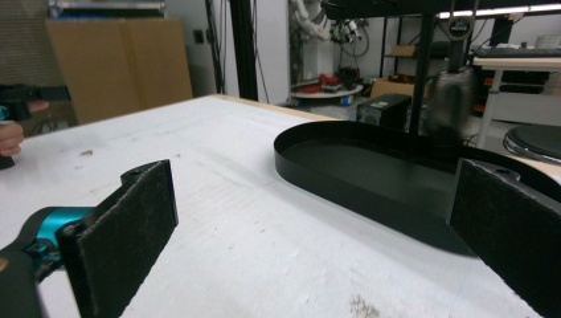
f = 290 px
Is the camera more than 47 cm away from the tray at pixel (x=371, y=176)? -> no
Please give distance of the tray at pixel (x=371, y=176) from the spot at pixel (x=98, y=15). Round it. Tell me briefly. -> Just about 223 cm.
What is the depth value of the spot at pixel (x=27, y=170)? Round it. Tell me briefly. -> Depth: 41 cm.
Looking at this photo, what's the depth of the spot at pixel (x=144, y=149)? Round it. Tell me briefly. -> That's 46 cm.
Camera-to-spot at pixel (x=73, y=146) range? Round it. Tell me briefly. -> I'd say 49 cm.
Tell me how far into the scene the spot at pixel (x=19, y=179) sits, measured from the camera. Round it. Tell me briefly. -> Roughly 38 cm from the viewpoint.
